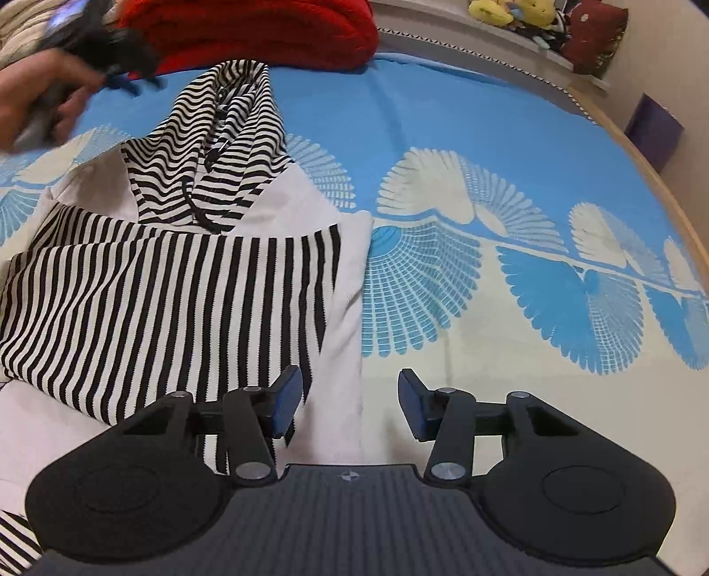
The estimated distance from the surface at <418, 216> to the surface at <135, 112> is 50.7 cm.
Looking at the surface at <135, 112> and the small black-and-white striped hoodie at pixel <177, 275>, the one further back is the surface at <135, 112>.
Measured from the camera, the surface at <426, 214> is 35.1 cm away.
Of the two, the surface at <617, 338> and the surface at <527, 48>, the one nearest the camera is the surface at <617, 338>.
In this image, the depth of the surface at <418, 216> is roughly 35.0 cm.
Judging by eye, the surface at <570, 289> is 33.6 cm from the camera.
Looking through the camera, the surface at <261, 275> is about 25.0 cm away.
